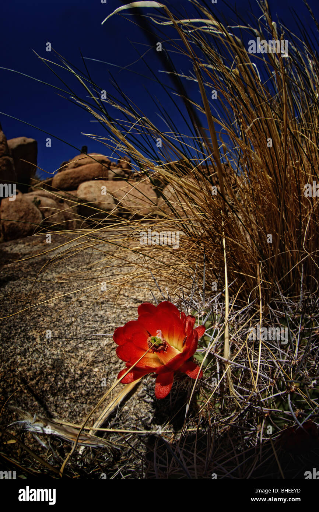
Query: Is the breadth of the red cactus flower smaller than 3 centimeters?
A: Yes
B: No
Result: B: No
